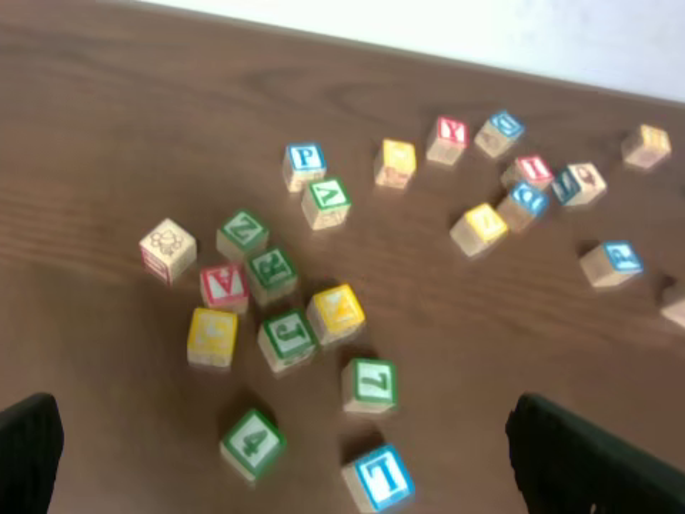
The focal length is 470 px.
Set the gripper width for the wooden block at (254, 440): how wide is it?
Maybe 3.2 centimeters.

